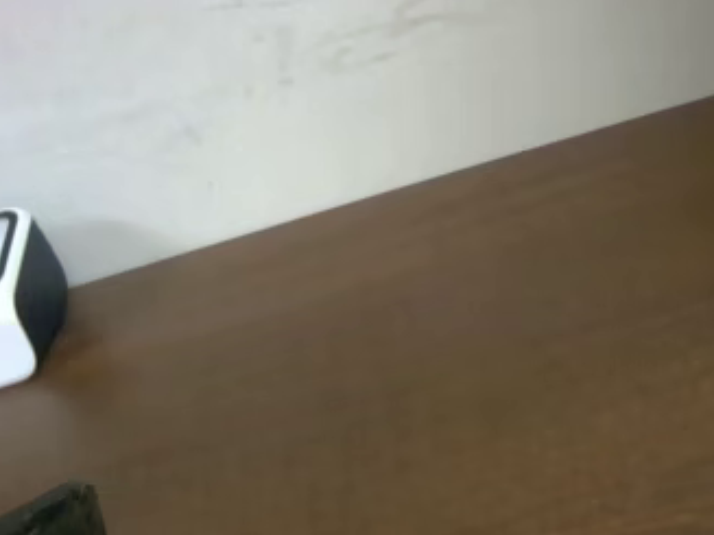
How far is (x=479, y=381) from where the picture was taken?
0.372 meters

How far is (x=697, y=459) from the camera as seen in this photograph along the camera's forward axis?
0.284 meters

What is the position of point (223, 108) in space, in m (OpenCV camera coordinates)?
(-0.104, -0.128, 0.585)

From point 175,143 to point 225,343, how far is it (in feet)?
0.645

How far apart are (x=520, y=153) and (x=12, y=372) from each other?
431 millimetres

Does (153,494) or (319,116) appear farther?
(319,116)

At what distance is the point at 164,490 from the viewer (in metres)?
0.379

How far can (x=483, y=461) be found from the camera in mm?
323

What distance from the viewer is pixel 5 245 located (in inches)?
21.40

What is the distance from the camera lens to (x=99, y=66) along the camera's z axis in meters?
0.564

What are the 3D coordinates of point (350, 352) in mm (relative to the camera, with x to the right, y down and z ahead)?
(-2, 52, 435)

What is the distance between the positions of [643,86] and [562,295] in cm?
28.1

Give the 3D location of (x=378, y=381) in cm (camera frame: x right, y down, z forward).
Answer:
(1.4, 6.4, 40.0)

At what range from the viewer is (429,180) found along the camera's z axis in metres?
0.623

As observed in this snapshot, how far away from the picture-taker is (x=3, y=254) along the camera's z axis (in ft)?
1.760

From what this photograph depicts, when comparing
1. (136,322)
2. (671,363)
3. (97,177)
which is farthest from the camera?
(97,177)

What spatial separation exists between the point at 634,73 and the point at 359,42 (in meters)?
0.239

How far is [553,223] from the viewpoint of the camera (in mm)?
492

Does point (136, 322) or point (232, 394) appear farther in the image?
point (136, 322)

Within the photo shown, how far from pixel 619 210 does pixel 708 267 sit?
9.7cm

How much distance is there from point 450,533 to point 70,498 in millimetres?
232

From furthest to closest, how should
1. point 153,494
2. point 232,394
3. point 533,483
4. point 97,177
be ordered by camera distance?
point 97,177 → point 232,394 → point 153,494 → point 533,483

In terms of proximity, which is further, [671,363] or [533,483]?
[671,363]
